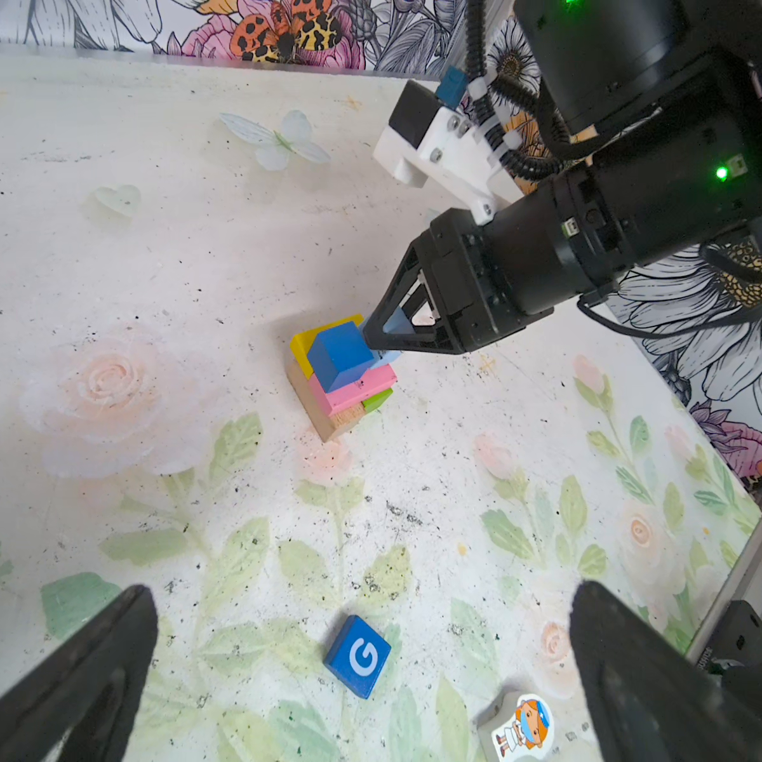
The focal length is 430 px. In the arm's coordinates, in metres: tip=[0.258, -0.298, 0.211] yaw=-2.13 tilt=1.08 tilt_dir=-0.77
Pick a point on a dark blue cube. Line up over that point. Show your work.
Dark blue cube: at (358, 655)
Going straight down, the gripper lands at: (236, 646)
Gap right in the picture: about 0.070 m
Gap up in the picture: about -0.005 m
Picture right, in the arm's axes = (cos(yaw), sin(yaw)) = (cos(-2.13), sin(-2.13)) = (-0.531, -0.848)
Picture up, in the arm's axes = (-sin(yaw), cos(yaw)) = (0.848, -0.531)
Move = gap right * picture right + gap up * picture up = 0.070 * (-0.531, -0.848) + (-0.005) * (0.848, -0.531) = (-0.041, -0.057) m
Target = tip + move = (0.258, -0.298) + (-0.041, -0.057) = (0.217, -0.355) m
Length of the move = sqrt((-0.041)^2 + (-0.057)^2) = 0.070 m
Lined up before moving (within 0.02 m)? 0.070 >= 0.02, so no
